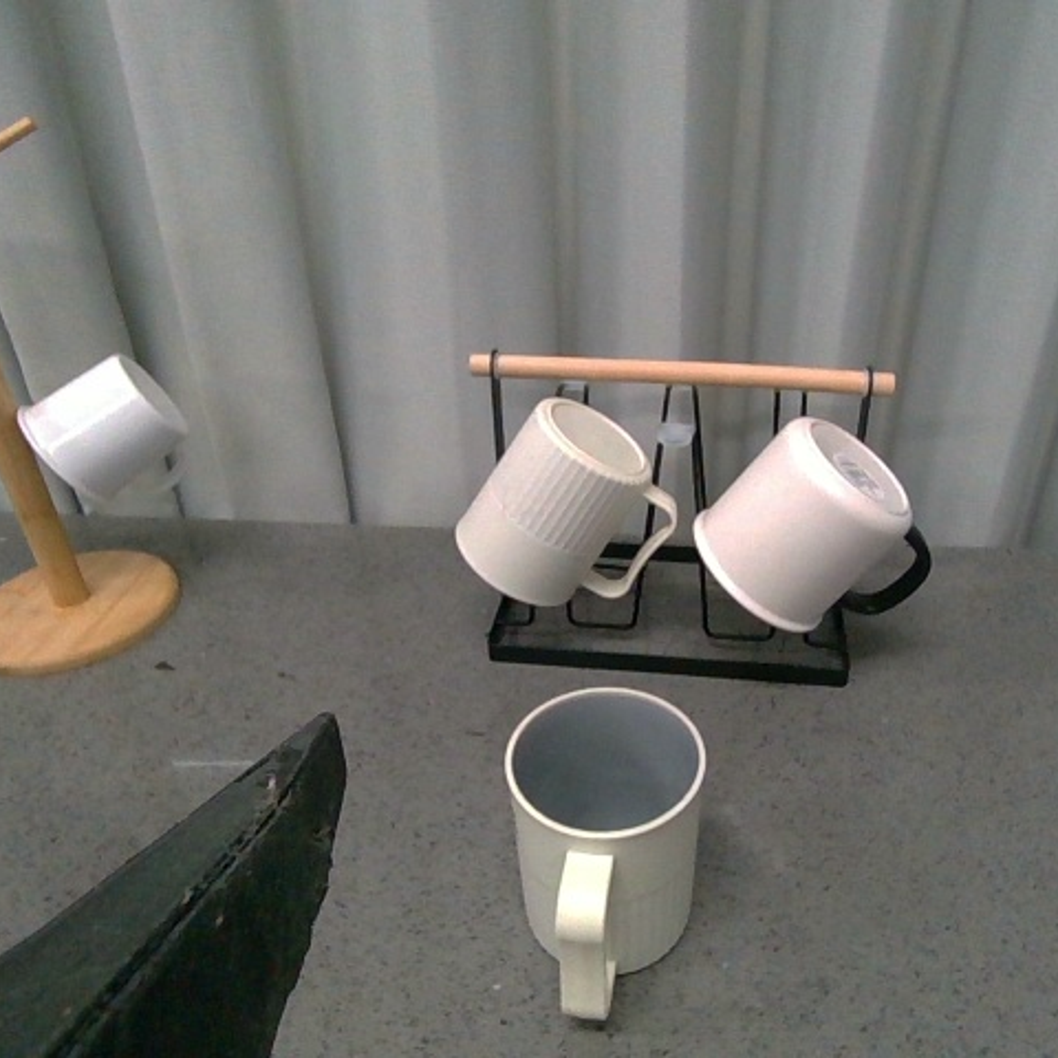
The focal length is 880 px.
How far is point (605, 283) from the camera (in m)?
0.618
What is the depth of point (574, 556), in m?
0.500
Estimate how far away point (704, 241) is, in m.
0.591
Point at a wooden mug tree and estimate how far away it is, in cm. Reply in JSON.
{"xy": [80, 607], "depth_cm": 59.1}
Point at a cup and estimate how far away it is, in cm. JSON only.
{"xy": [605, 761], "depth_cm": 41.3}
